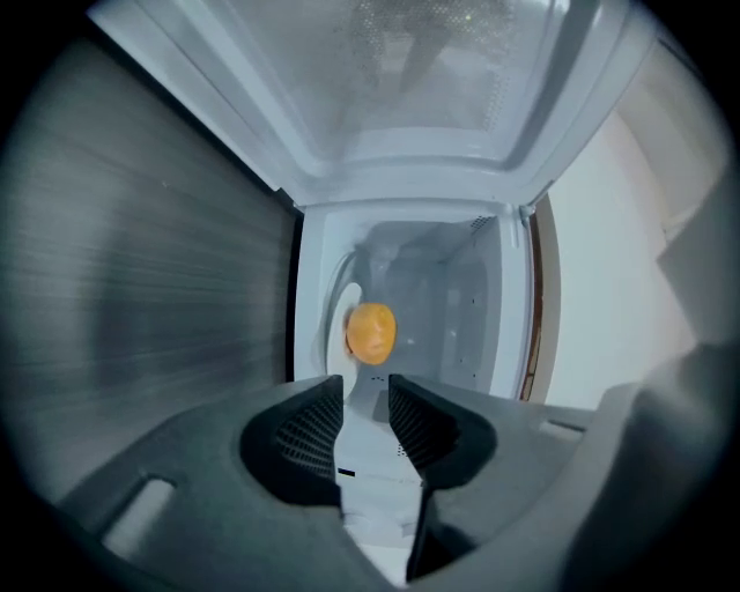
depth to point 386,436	204 mm
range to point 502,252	139 mm
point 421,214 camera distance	167 mm
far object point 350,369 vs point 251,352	point 350,369
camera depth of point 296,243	196 mm
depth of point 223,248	111 mm
